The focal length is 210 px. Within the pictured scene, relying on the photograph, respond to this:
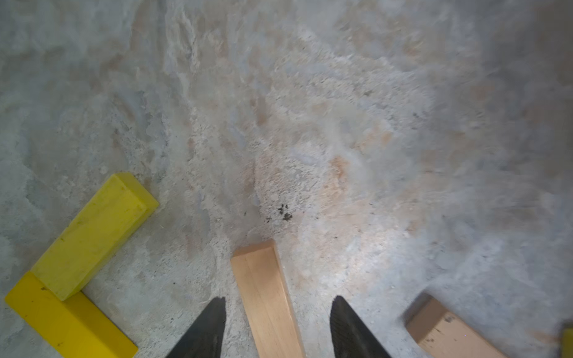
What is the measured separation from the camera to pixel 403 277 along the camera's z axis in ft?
0.451

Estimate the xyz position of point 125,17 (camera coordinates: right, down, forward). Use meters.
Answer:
(-0.092, -0.086, 0.117)

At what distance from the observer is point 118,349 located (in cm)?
13.2

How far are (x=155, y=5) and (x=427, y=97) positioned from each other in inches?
6.45

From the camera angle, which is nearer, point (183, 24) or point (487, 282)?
point (183, 24)

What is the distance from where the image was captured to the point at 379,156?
12.9 centimetres

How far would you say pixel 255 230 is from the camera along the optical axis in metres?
0.132

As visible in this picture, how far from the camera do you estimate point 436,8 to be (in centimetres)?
12.1

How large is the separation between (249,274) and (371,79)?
13.0 cm

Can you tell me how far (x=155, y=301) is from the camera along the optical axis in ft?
0.447

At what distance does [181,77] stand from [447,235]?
0.188 metres

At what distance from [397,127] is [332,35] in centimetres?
6.3

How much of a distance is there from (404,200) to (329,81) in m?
0.083

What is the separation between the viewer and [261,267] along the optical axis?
12.2 centimetres

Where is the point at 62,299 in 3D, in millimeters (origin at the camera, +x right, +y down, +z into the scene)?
(-145, 73, 125)

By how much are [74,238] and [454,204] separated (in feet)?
0.775

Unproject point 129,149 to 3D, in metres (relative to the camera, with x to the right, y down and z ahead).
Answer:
(-0.098, -0.017, 0.126)

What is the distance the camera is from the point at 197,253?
133mm

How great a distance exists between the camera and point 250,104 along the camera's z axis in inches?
4.88
